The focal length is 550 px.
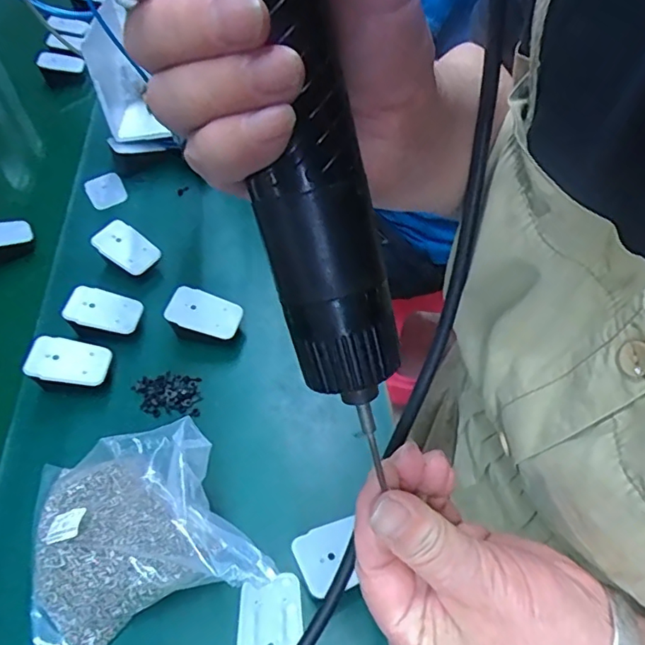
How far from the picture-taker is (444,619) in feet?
0.640

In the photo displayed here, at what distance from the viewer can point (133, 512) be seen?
39.7 cm

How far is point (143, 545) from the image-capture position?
38.1cm

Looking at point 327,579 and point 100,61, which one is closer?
point 327,579

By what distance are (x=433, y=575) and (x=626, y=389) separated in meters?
0.097

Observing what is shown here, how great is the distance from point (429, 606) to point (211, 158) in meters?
0.170

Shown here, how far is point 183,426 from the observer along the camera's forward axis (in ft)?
1.250

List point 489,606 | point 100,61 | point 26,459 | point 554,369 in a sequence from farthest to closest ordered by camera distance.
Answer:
1. point 100,61
2. point 26,459
3. point 554,369
4. point 489,606

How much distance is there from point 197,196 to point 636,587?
63.4 cm

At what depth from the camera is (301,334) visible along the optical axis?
0.558 ft

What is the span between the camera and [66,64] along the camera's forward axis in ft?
3.217

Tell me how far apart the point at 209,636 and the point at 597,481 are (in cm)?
30.4

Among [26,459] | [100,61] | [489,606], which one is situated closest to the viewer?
[489,606]

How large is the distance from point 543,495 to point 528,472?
11 mm

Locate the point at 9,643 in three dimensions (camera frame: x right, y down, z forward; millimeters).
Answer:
(-221, 226, 389)

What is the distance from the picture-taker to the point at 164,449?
0.391 metres

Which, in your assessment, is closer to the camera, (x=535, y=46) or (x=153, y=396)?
(x=535, y=46)

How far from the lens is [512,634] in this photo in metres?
0.186

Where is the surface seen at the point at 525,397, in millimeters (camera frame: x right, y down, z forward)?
(91, 34, 248)

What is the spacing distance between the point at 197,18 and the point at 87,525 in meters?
0.353

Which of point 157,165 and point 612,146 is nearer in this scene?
point 612,146

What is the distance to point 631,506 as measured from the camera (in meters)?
0.189

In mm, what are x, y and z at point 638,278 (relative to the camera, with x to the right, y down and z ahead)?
(118, -16, 205)
